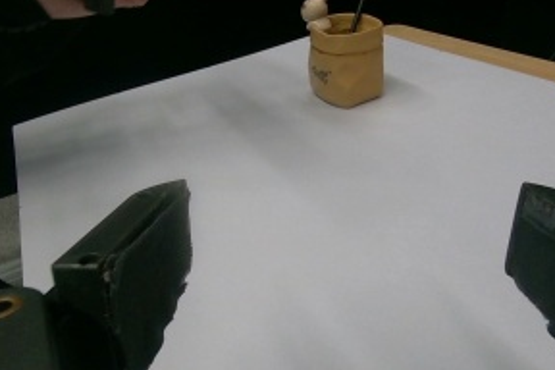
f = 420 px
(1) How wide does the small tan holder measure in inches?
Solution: 2.9 inches.
